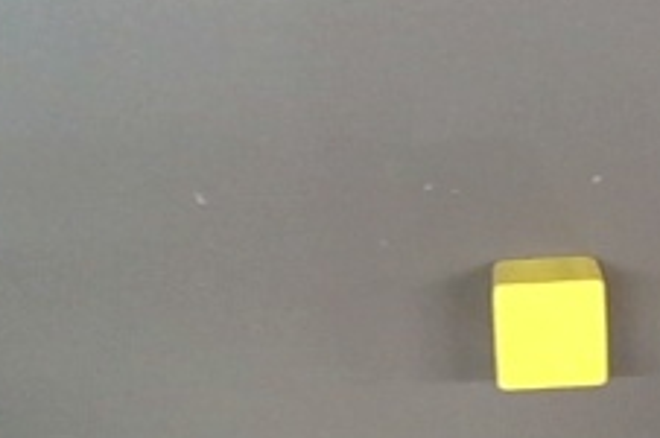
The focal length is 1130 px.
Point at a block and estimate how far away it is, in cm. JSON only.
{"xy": [550, 322], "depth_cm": 50.0}
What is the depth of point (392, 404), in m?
0.563
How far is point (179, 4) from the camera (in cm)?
53.4
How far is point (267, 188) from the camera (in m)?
0.547
